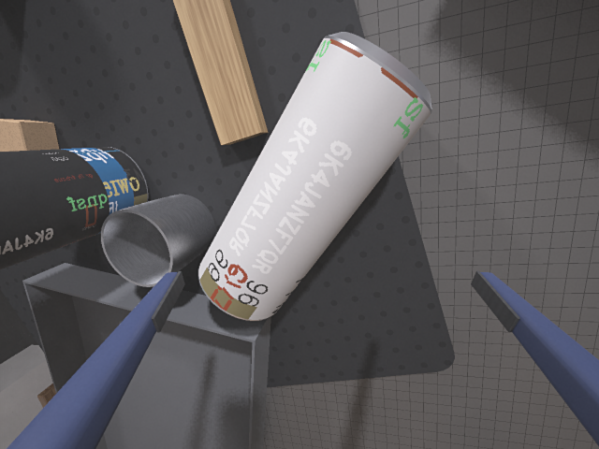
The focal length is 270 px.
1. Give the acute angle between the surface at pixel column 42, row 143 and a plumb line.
0 degrees
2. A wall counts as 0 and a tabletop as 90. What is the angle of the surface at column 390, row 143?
42 degrees
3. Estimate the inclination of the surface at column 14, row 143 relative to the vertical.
90 degrees
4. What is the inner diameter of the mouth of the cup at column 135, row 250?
4.3 centimeters
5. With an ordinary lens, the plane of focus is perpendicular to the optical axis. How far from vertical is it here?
67 degrees
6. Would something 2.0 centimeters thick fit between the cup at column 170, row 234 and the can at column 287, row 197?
Nope
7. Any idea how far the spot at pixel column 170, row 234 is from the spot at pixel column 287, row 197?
7.4 centimeters
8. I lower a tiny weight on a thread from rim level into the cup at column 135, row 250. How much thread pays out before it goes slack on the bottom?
4.2 centimeters
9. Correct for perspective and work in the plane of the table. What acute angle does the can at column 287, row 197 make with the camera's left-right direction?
57 degrees
